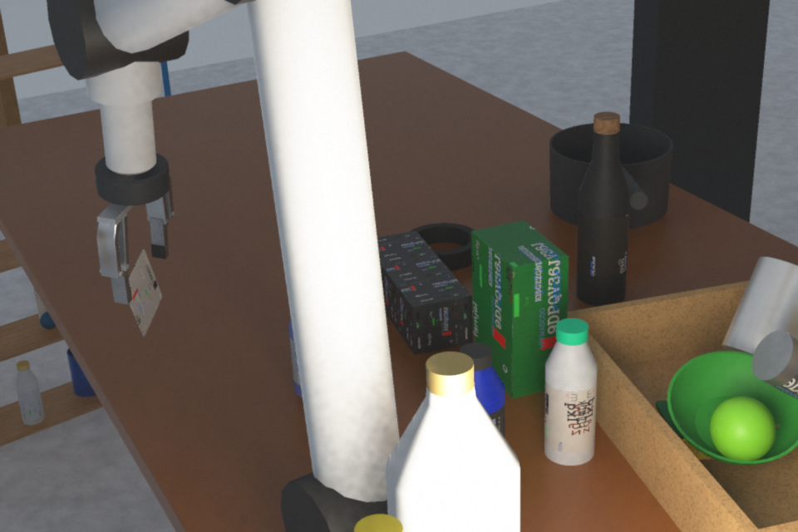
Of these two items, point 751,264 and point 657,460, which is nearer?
point 657,460

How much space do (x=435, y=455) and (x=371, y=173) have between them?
1162 millimetres

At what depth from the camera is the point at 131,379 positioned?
4.517 feet

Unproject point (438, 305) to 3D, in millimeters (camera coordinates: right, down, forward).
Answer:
(44, 44, 1381)

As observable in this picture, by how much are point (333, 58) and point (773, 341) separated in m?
0.533

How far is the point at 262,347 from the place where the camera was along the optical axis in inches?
56.31

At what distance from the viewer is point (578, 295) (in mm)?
1503

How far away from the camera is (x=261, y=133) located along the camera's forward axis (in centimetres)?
208.6

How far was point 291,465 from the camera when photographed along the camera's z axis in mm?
1216

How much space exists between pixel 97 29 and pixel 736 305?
744mm

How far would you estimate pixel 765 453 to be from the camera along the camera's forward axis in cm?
111.3

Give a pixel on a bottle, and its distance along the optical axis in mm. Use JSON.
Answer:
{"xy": [603, 219], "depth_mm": 1434}

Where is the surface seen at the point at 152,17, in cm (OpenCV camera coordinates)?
(-19.6, -19.8, 97.7)

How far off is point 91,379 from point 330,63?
723 mm

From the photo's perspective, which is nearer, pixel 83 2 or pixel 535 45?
pixel 83 2

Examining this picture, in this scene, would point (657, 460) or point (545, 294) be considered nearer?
point (657, 460)

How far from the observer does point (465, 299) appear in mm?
1389

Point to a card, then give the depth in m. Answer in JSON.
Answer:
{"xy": [144, 293], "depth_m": 1.279}

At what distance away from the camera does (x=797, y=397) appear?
1123 millimetres
